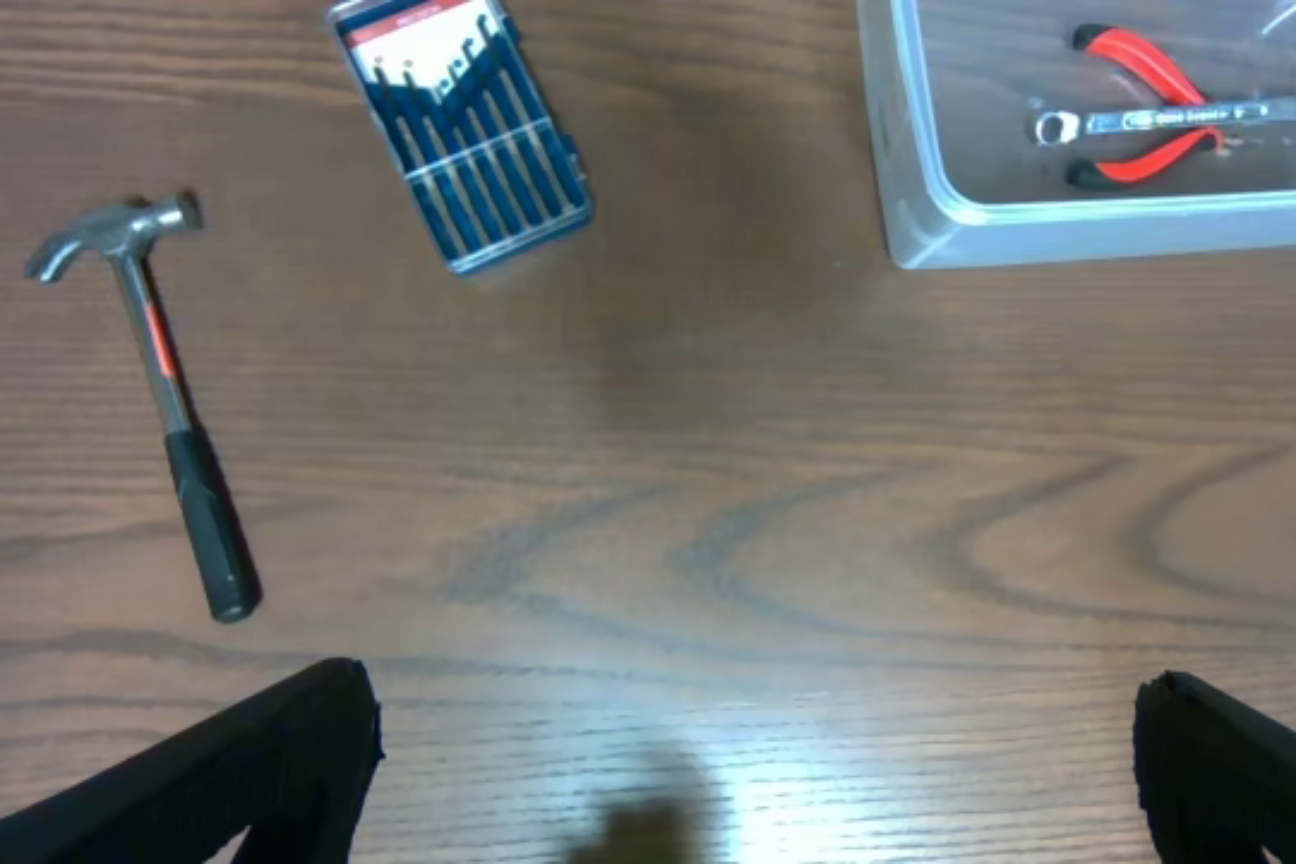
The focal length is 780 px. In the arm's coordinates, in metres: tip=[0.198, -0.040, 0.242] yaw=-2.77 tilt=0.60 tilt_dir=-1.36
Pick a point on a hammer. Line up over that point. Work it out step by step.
Hammer: pixel (121, 229)
Spot straight below the gripper: (691, 583)
Offset right in the picture ≈ -0.247 m
Offset up in the picture ≈ 0.147 m
Picture right, in the arm's axes = (cos(yaw), sin(yaw)) = (cos(-2.77), sin(-2.77)) = (-0.932, -0.363)
Picture up, in the arm's axes = (-sin(yaw), cos(yaw)) = (0.363, -0.932)
Move = offset right · picture right + offset up · picture up = -0.247 · (-0.932, -0.363) + 0.147 · (0.363, -0.932) = (0.284, -0.047) m
Target = tip + move = (0.198, -0.040) + (0.284, -0.047) = (0.482, -0.087) m
Distance to move = √(0.284² + (-0.047)²) = 0.288 m
Lined up before the move (within 0.02 m)? 0.288 ≥ 0.02, so no
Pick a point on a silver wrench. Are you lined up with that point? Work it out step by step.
Silver wrench: pixel (1059, 128)
Spot straight below the gripper: (691, 583)
Offset right in the picture ≈ 0.175 m
Offset up in the picture ≈ 0.223 m
Picture right, in the arm's axes = (cos(yaw), sin(yaw)) = (cos(-2.77), sin(-2.77)) = (-0.932, -0.363)
Picture up, in the arm's axes = (-sin(yaw), cos(yaw)) = (0.363, -0.932)
Move = offset right · picture right + offset up · picture up = 0.175 · (-0.932, -0.363) + 0.223 · (0.363, -0.932) = (-0.082, -0.271) m
Target = tip + move = (0.198, -0.040) + (-0.082, -0.271) = (0.116, -0.311) m
Distance to move = √((-0.082)² + (-0.271)²) = 0.283 m
Lined up (within 0.02 m)? 0.283 ≥ 0.02, so no
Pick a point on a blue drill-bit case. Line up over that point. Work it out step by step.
Blue drill-bit case: pixel (490, 164)
Spot straight below the gripper: (691, 583)
Offset right in the picture ≈ -0.094 m
Offset up in the picture ≈ 0.184 m
Picture right, in the arm's axes = (cos(yaw), sin(yaw)) = (cos(-2.77), sin(-2.77)) = (-0.932, -0.363)
Picture up, in the arm's axes = (-sin(yaw), cos(yaw)) = (0.363, -0.932)
Move = offset right · picture right + offset up · picture up = -0.094 · (-0.932, -0.363) + 0.184 · (0.363, -0.932) = (0.154, -0.137) m
Target = tip + move = (0.198, -0.040) + (0.154, -0.137) = (0.352, -0.177) m
Distance to move = √(0.154² + (-0.137)²) = 0.206 m
Lined up before the move (within 0.02 m)? 0.206 ≥ 0.02, so no
